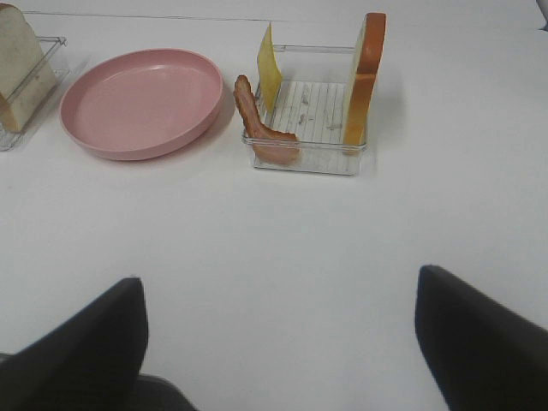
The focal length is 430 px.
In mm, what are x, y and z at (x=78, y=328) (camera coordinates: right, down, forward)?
(-40, 29, 89)

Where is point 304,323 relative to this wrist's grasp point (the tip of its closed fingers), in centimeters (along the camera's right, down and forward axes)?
(2.6, 8.3, 24.7)

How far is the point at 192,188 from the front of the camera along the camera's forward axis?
47.6 centimetres

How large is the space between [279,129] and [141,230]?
205 millimetres

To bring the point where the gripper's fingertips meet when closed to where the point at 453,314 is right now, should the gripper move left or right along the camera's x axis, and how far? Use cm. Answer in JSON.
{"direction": "right", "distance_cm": 4.1}

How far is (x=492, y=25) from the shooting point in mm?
661

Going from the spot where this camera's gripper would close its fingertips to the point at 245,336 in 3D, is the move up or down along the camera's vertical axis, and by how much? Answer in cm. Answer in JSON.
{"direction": "down", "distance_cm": 9.3}

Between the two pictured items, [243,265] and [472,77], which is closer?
[243,265]

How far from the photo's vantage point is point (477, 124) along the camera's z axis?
0.520 metres

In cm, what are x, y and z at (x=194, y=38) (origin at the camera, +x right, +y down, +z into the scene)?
(-12.5, -23.8, 68.1)

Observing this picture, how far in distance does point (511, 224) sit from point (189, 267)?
316 mm

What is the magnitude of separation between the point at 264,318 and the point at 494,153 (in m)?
0.320

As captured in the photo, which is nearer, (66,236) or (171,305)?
(171,305)

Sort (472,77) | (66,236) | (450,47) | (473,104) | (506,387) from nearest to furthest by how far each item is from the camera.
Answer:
(506,387)
(66,236)
(473,104)
(472,77)
(450,47)

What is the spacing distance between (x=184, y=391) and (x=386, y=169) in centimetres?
30.2

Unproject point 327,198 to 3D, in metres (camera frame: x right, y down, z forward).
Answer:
(0.057, 0.010, 0.457)

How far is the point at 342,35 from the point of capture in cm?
66.6

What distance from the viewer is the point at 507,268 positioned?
0.392 meters

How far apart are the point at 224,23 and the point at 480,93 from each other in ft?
1.335

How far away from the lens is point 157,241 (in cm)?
43.2

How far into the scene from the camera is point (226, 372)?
0.346m

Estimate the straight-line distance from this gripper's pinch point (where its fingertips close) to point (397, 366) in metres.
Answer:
0.264

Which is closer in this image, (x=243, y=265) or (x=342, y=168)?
(x=243, y=265)

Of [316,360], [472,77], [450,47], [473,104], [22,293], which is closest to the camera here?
[316,360]

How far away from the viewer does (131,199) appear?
1.543ft

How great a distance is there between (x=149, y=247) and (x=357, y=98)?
257 millimetres

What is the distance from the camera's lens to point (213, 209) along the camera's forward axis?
1.495ft
